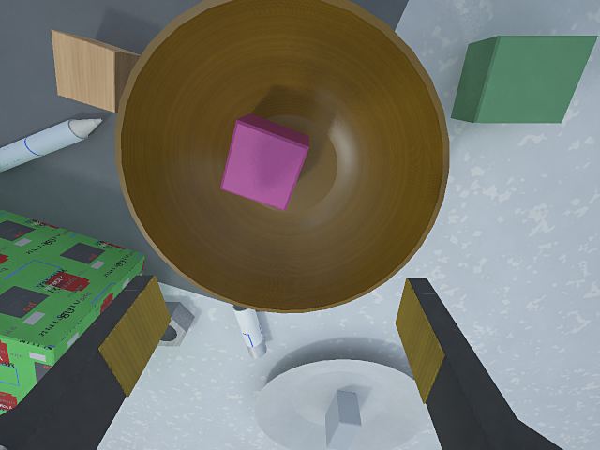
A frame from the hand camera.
Measured in 3D, the distance from the nut at (178, 322) to the block at (264, 160) is 186 millimetres.
Seen from the camera, the battery at (250, 331) lies at a depth of 251 millimetres.
The block at (264, 160) is at a depth of 148 millimetres.
